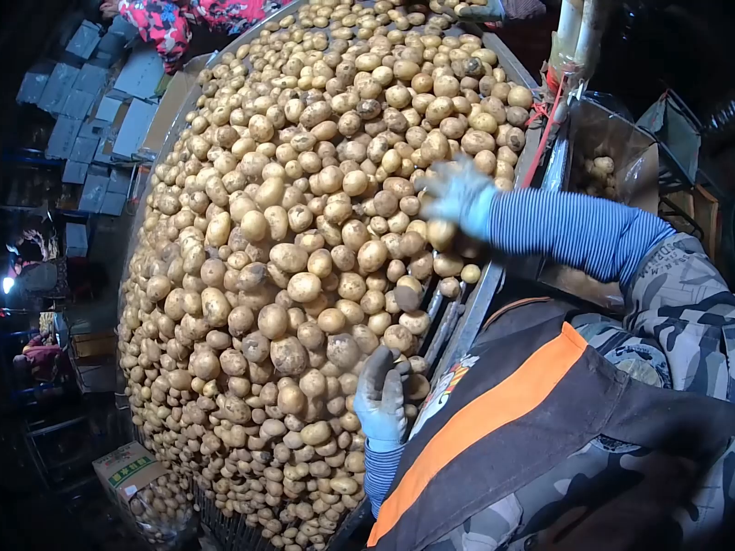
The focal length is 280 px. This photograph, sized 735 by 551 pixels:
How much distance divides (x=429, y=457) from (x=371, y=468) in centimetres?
16.9

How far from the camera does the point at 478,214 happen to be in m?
0.337

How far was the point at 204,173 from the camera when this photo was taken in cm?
43.8

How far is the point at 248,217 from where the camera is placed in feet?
1.293

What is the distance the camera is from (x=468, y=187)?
0.339m

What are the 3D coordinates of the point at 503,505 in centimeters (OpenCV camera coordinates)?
(7.5, 12.5, 10.2)

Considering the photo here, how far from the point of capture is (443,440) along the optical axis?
0.596 ft

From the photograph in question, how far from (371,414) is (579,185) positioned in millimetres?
664

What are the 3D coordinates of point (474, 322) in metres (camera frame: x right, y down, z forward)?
(0.167, 0.073, 0.413)

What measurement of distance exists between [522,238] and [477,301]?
125mm

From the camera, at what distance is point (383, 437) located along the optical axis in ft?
0.989

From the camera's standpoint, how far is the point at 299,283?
0.386 m

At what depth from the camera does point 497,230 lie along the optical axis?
33.3cm

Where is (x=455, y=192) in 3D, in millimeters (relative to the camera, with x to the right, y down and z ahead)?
(117, -110, 351)

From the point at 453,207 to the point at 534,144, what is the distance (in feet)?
0.737

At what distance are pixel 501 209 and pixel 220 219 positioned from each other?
432mm

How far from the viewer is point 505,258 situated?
0.402 m

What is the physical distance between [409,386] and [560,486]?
1.213 feet
